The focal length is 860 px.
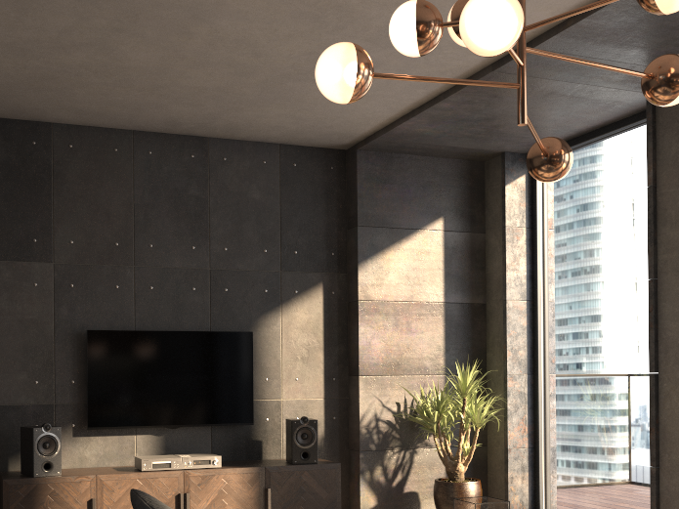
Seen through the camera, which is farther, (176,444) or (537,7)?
(176,444)

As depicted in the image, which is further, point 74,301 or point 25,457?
point 74,301

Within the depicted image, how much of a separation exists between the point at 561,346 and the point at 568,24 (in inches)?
114

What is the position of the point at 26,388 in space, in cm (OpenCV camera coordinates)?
(-223, 94, 596)

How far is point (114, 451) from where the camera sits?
615 centimetres

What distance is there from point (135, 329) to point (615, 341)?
3513 millimetres

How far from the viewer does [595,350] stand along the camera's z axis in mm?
6537

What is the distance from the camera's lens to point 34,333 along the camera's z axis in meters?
6.04

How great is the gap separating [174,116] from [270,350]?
6.23 ft

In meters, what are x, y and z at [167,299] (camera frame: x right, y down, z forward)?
(-1.30, 0.33, 6.47)

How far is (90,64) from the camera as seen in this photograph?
5221mm

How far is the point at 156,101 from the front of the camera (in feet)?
19.4

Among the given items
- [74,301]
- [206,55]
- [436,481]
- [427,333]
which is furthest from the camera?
[427,333]

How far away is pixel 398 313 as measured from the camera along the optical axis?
23.1 feet

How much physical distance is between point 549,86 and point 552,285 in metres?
1.91

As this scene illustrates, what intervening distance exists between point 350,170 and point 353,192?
200 millimetres

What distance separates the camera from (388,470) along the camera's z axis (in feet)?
22.4

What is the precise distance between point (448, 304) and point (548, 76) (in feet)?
7.55

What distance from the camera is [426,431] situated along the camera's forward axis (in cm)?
702

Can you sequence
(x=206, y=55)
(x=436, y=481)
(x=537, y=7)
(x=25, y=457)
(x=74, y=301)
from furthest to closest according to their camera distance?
(x=436, y=481), (x=74, y=301), (x=25, y=457), (x=206, y=55), (x=537, y=7)

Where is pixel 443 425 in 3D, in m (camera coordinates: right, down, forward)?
(0.81, 1.33, 6.67)

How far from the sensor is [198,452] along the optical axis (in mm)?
6404

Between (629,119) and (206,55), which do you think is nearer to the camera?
(206,55)
